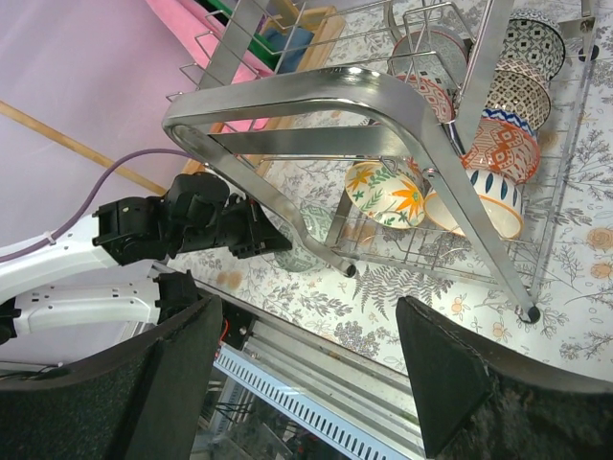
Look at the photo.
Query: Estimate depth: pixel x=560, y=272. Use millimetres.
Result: 452
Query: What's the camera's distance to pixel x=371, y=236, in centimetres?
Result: 62
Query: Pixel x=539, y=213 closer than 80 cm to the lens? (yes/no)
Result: Yes
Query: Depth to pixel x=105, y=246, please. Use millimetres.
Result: 473
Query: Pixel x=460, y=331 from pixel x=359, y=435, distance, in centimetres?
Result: 50
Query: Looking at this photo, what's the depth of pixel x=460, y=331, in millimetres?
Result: 88
